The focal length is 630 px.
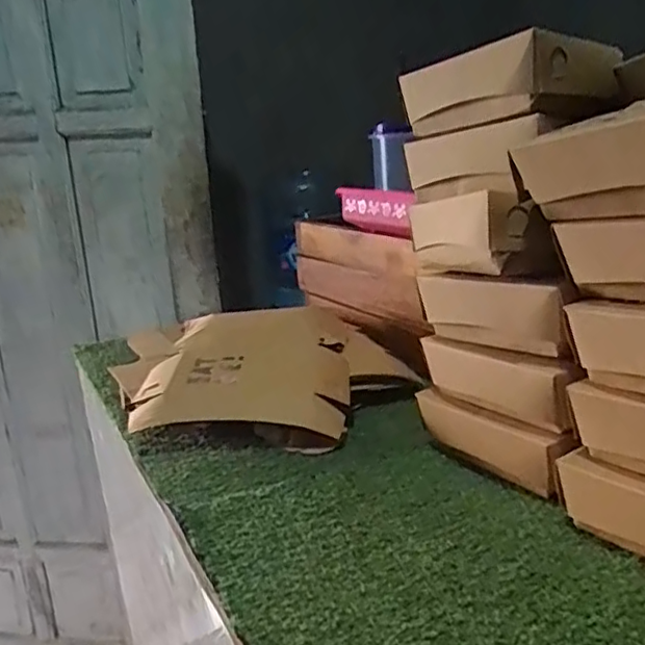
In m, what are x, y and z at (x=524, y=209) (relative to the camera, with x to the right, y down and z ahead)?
(0.134, -0.075, 0.421)

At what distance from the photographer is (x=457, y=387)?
1.726 ft

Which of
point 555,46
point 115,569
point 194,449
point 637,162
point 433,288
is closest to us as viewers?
point 637,162

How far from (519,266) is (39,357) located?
1375mm

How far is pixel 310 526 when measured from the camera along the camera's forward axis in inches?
17.41

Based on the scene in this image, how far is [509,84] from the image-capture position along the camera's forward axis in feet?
1.484

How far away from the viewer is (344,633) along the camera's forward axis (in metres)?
0.340

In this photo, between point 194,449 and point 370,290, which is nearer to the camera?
point 194,449

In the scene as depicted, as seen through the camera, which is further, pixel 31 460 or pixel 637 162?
pixel 31 460

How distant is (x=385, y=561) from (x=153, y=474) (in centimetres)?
22.9

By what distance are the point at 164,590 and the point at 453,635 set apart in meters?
1.558

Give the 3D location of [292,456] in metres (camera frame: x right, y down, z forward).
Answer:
(-0.027, 0.120, 0.567)

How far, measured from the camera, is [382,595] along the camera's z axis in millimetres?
369

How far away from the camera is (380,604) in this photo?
362 mm

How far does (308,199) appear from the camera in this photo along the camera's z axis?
6.470 feet

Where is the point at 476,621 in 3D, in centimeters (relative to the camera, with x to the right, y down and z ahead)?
(8.4, 16.2, 34.3)

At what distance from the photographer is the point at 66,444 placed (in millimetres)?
1585

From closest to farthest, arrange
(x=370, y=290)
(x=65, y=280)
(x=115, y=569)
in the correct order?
1. (x=370, y=290)
2. (x=65, y=280)
3. (x=115, y=569)

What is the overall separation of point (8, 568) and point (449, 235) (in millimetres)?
1652

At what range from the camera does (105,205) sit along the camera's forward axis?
139.9cm

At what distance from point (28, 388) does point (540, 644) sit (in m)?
1.477

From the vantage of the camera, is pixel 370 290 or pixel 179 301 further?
pixel 179 301

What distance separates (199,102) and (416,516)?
3.496 feet
